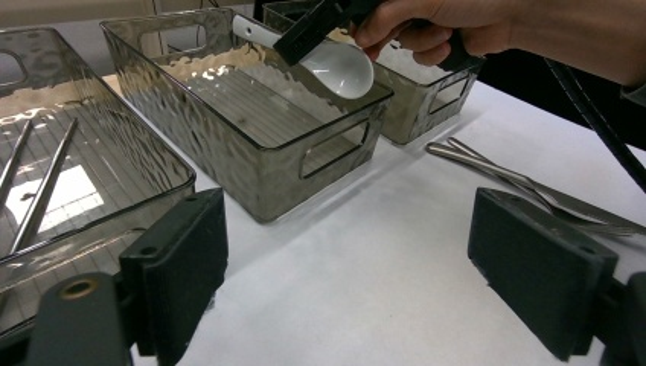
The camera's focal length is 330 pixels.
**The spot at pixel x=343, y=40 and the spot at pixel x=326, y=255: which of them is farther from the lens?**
the spot at pixel x=343, y=40

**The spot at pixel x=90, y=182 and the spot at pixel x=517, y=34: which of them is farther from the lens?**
the spot at pixel x=90, y=182

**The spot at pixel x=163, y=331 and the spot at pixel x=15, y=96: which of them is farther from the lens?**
the spot at pixel x=15, y=96

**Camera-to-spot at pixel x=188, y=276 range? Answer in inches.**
2.8 inches

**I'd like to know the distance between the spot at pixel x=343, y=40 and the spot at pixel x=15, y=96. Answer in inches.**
16.9 inches

